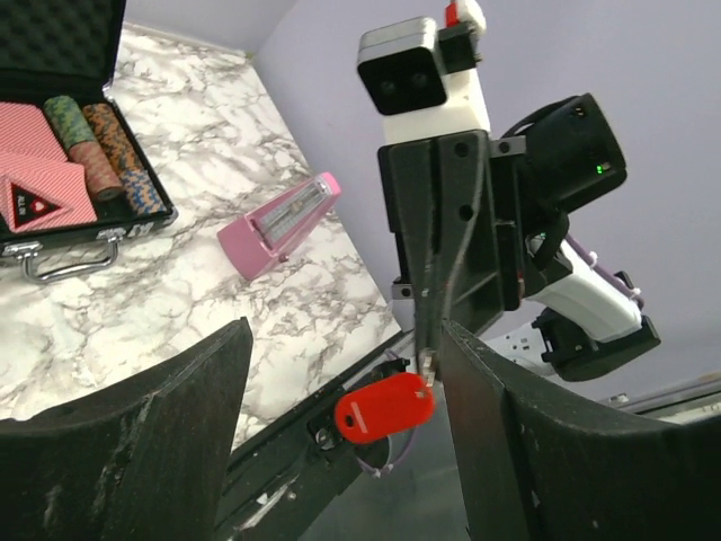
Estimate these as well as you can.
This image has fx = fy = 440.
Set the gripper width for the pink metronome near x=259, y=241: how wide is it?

It's about 0.086 m across.

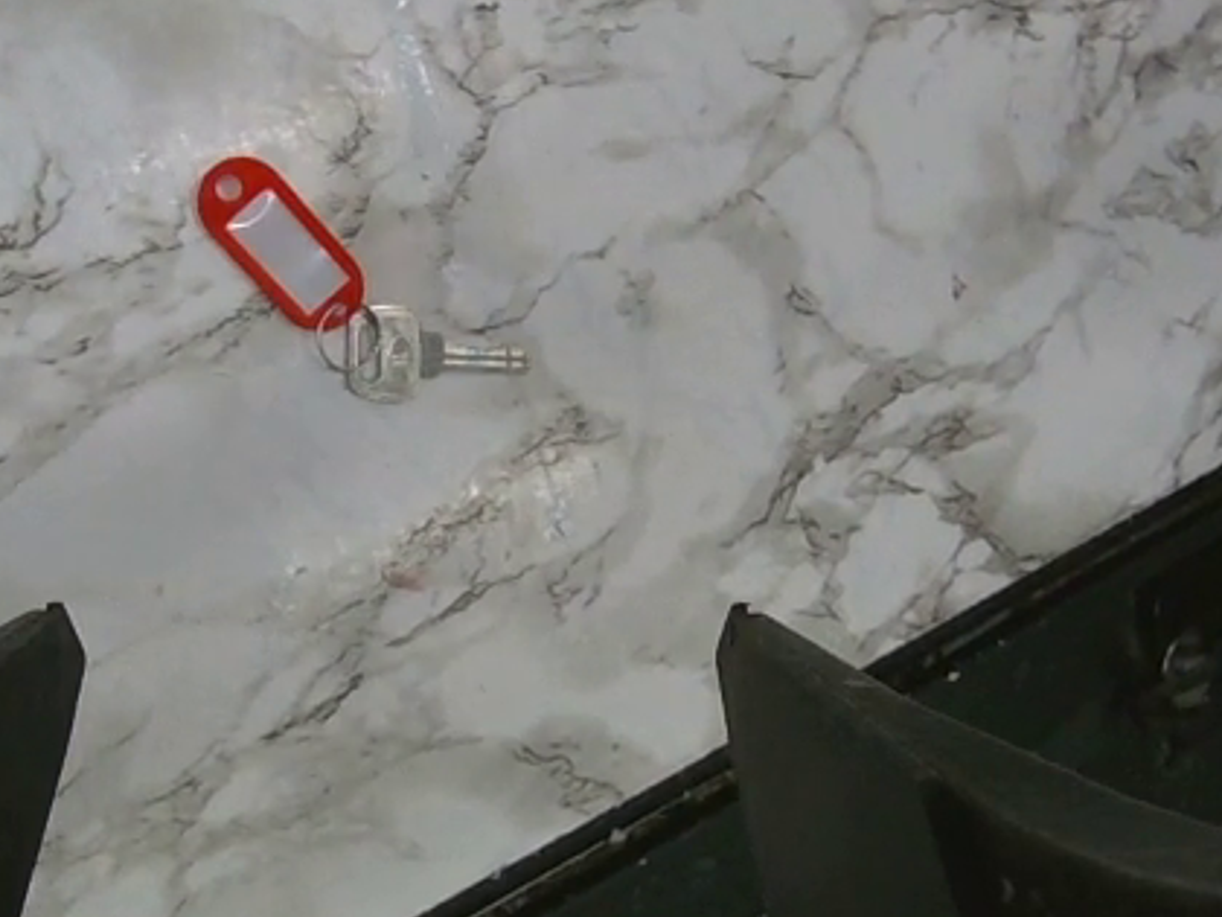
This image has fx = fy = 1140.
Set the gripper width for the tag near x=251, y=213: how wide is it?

It's about 0.021 m across.

